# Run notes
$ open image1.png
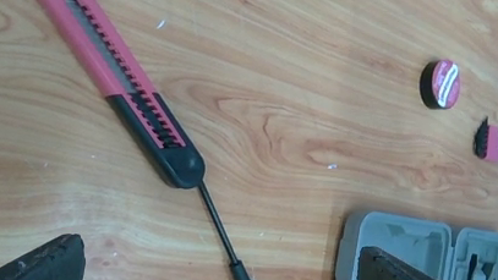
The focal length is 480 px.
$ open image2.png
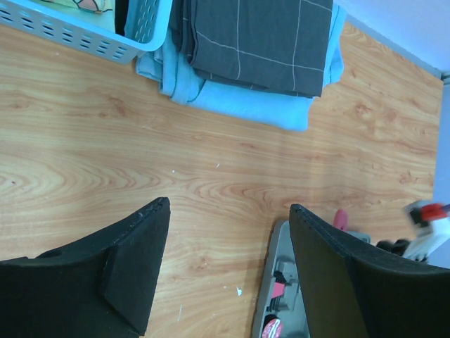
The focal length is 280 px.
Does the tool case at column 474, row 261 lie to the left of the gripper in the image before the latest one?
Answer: no
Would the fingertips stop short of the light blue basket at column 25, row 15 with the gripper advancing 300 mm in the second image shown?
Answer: no
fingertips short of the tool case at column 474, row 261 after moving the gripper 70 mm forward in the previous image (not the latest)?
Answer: yes
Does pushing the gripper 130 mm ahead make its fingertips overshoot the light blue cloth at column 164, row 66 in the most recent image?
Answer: no
